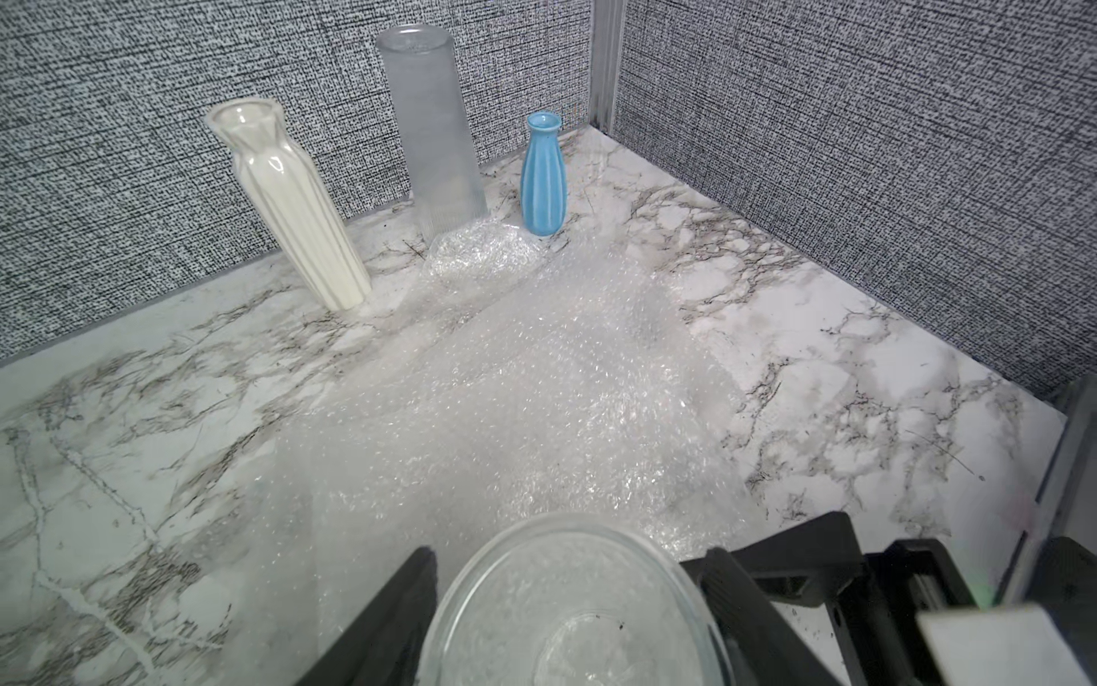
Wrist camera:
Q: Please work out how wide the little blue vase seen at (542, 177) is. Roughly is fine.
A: Around 0.05 meters across.
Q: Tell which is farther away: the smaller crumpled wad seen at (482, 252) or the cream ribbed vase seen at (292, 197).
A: The smaller crumpled wad is further away.
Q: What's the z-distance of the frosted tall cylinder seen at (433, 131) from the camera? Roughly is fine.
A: Roughly 0.39 meters from the viewpoint.
